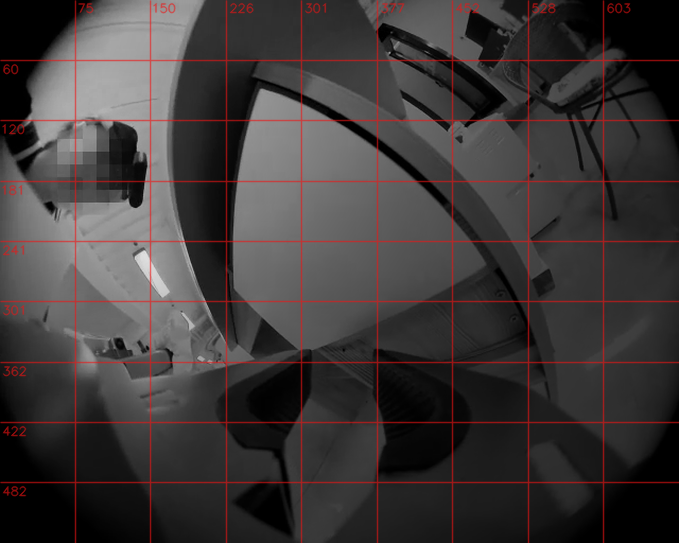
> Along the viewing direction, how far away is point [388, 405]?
Maybe 76 mm.
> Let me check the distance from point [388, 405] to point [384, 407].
Around 6 mm, point to point.
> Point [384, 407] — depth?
The depth is 79 mm.
